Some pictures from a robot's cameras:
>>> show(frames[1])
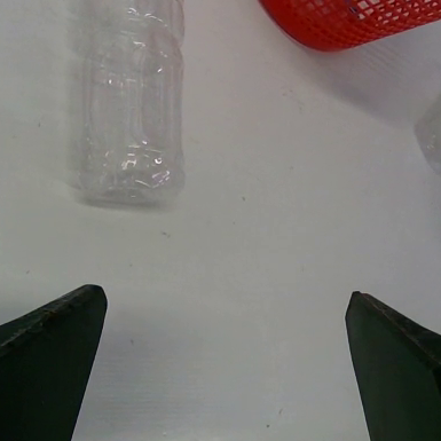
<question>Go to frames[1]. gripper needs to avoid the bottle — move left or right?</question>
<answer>Right.</answer>
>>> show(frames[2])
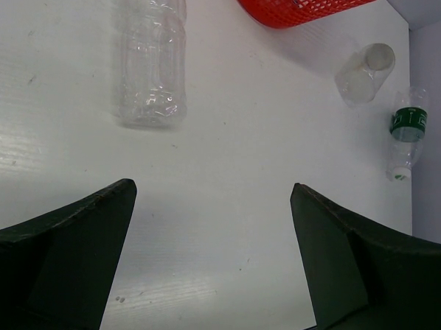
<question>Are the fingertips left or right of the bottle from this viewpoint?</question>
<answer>Right.</answer>
